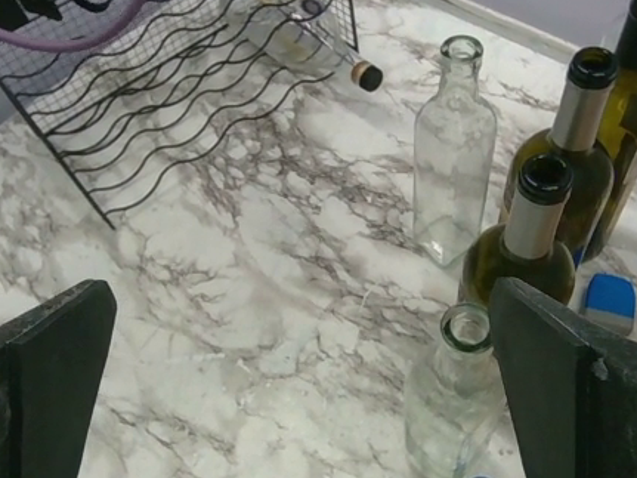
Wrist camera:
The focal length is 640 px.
Question: If this were one lens of a stereo pair, which would show the larger disparity between left and right images: the blue cap @ (611,290) or the black cap @ (546,176)?
A: the black cap
B: the blue cap
Answer: A

Question: If the gripper traveled in a straight line from the camera to each object, which trip would be shorter, the blue cap @ (611,290) or the wine bottle @ (516,250)?
A: the wine bottle
B: the blue cap
Answer: A

Question: With 12 o'clock as straight ahead, which is closer to the direction of the blue cap @ (611,290) for a viewer in front of the camera looking back at it: 9 o'clock or 3 o'clock?
A: 3 o'clock
B: 9 o'clock
Answer: B

Question: Which side of the image is free of the wine bottle @ (516,250), left or right?
A: right
B: left
Answer: B

Question: Cropping away the upper part of the picture bit by bit, which of the black cap @ (546,176) or the wine bottle @ (516,250) is the last to remain?
A: the black cap
B: the wine bottle
Answer: B

